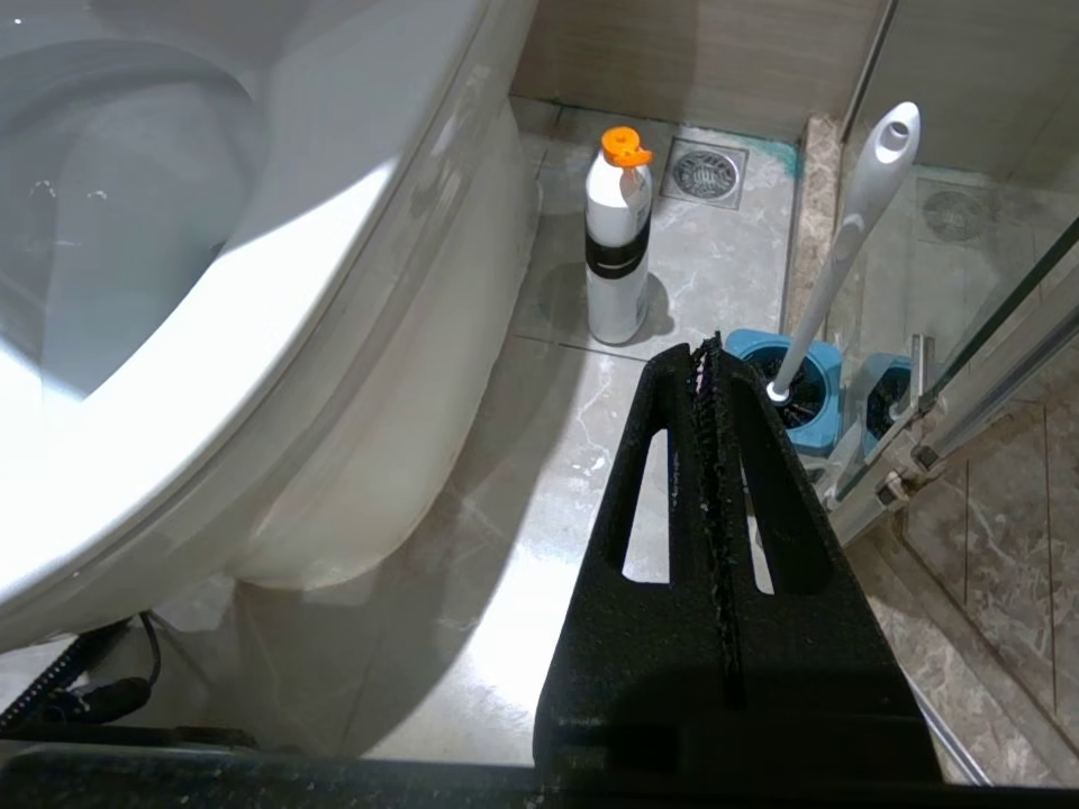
the whole white bottle at pixel (618, 178) width, estimated (inches): 2.1
the whole white bottle at pixel (618, 178) camera range (inches): 22.5
the toilet brush at pixel (798, 363) depth (from camera) (inches): 21.7
